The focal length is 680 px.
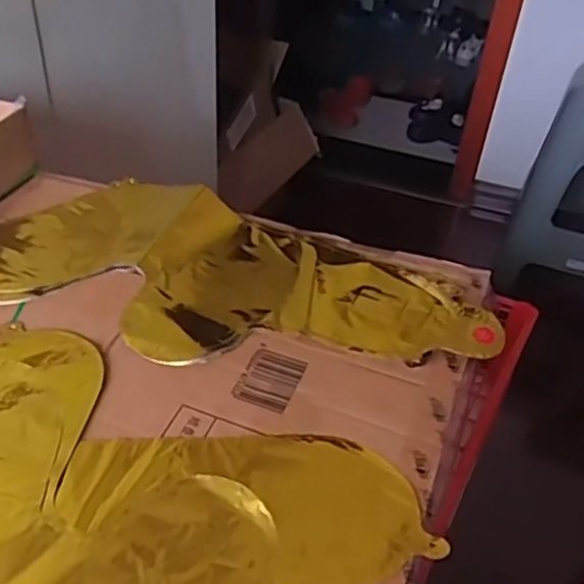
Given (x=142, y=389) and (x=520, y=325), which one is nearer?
(x=142, y=389)

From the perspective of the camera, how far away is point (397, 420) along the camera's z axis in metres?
0.472

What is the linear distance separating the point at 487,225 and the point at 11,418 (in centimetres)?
226.1

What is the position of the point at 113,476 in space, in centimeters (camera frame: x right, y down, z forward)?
(-11.2, 11.6, 40.5)

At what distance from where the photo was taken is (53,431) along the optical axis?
0.423 meters

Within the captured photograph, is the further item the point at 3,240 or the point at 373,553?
the point at 3,240

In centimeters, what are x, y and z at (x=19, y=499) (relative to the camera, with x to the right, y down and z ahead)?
(-16.3, 12.5, 38.3)

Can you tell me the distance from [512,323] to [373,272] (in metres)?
0.489

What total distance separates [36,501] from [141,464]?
0.222ft

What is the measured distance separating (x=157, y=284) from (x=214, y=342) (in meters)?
0.087

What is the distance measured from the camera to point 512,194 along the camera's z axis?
99.49 inches

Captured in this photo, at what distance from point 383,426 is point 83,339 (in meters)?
0.229

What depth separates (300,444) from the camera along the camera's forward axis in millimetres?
442

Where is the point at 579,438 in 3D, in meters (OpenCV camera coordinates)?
(0.716, 0.374, 1.774)

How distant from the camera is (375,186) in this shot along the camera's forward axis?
8.288 ft

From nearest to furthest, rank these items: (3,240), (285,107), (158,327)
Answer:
(158,327), (3,240), (285,107)

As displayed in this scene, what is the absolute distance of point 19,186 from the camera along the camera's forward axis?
68.5 centimetres

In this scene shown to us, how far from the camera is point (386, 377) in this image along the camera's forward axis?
504mm

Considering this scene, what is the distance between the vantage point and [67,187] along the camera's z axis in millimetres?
707

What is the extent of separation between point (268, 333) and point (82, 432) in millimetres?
162

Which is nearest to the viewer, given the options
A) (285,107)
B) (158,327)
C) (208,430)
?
(208,430)

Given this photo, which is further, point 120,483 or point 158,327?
point 158,327

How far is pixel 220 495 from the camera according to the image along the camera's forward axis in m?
0.401
